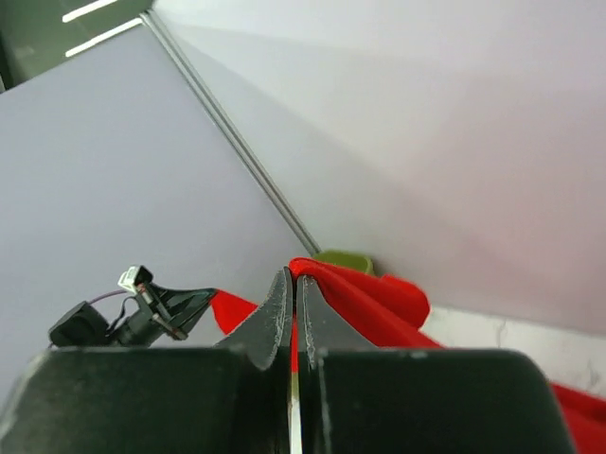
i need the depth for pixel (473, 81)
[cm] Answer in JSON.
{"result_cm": 49.1}
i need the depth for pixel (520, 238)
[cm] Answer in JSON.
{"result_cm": 60.7}
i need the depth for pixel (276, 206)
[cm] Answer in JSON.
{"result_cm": 107.0}
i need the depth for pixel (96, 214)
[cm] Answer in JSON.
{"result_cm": 82.9}
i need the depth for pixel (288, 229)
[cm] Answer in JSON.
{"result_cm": 110.2}
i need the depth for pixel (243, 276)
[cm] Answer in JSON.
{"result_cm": 102.6}
